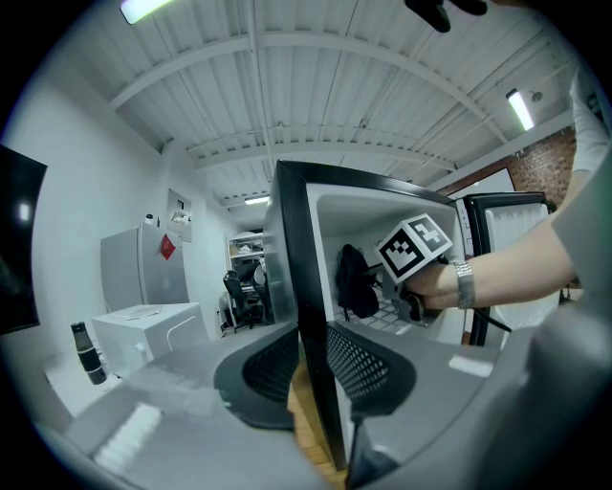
Along the camera's viewing axis, the spot at (216, 306) is 225 centimeters out.
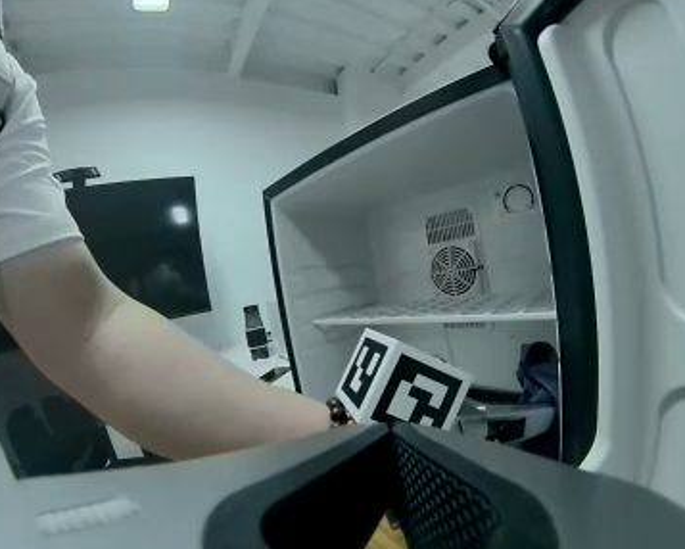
Along the camera's viewing axis, the spot at (208, 41) is 177 centimeters out.
